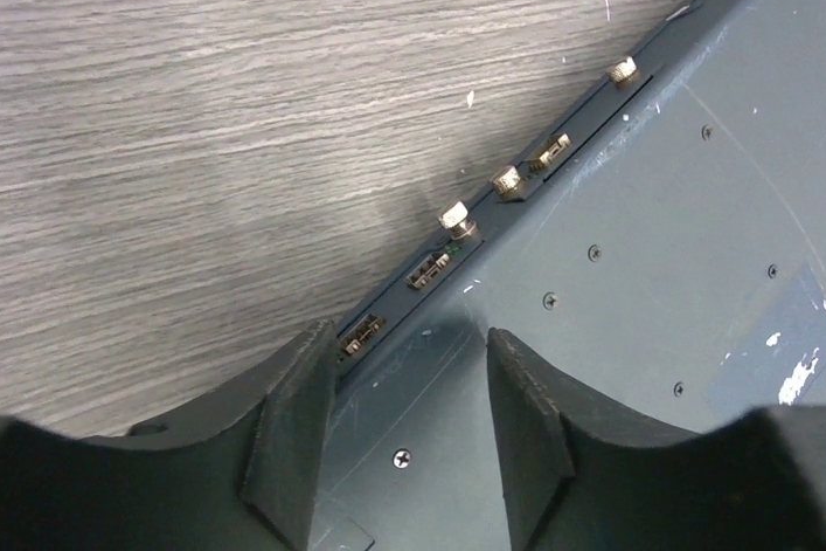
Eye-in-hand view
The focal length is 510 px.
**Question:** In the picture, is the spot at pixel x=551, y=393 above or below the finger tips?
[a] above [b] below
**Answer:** [b] below

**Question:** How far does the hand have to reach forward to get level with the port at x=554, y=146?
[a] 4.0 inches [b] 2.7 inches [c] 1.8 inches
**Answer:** [b] 2.7 inches

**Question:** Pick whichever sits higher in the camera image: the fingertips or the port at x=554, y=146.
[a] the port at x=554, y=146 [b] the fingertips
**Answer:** [a] the port at x=554, y=146

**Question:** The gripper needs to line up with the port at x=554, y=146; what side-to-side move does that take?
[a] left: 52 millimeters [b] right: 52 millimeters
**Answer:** [b] right: 52 millimeters

